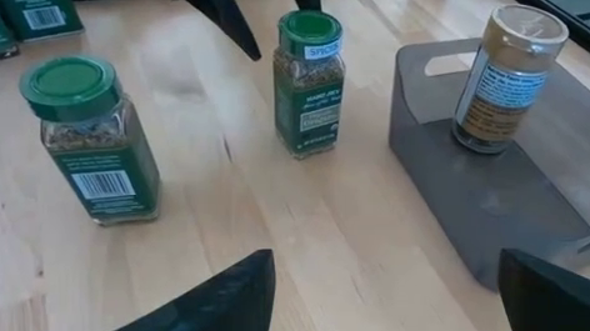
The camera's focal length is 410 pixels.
How far to go forward till I'm level with the green-lidded jar located at (91, 131), in m? Return JSON.

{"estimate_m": 0.123}

how to center the jaws on the green-lidded jar located at (91, 131)? left or right, up or down, how much
Answer in m. Return JSON. Use signs: + is right and down.

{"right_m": -0.154, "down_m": -0.013}

fingers -> the lid located at (70, 88): lateral, vertical, depth, in m? Return JSON. Use signs: + is right and down and forward.

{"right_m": -0.158, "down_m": -0.036, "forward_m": 0.120}

